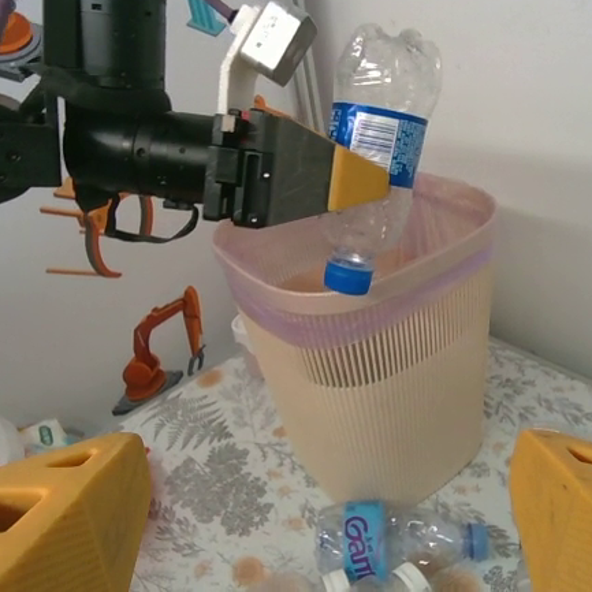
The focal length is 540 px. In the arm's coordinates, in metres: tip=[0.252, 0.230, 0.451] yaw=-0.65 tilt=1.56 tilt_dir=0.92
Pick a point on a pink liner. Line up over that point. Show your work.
Pink liner: at (360, 324)
Spot straight below the gripper: below the picture
Offset right in the picture ≈ 0.000 m
Offset up in the picture ≈ 0.297 m
Picture right, in the arm's axes = (cos(yaw), sin(yaw)) = (cos(-0.65), sin(-0.65)) = (0.796, -0.605)
Picture up, in the arm's axes = (-sin(yaw), cos(yaw)) = (0.605, 0.796)
Move = offset right * picture right + offset up * picture up = 0.000 * (0.796, -0.605) + 0.297 * (0.605, 0.796) = (0.180, 0.236) m
New position = tip + move = (0.252, 0.230) + (0.180, 0.236) = (0.432, 0.466) m
Distance to move = sqrt(0.180^2 + 0.236^2) = 0.297 m
Already lined up (within 0.02 m)? 0.297 >= 0.02, so no
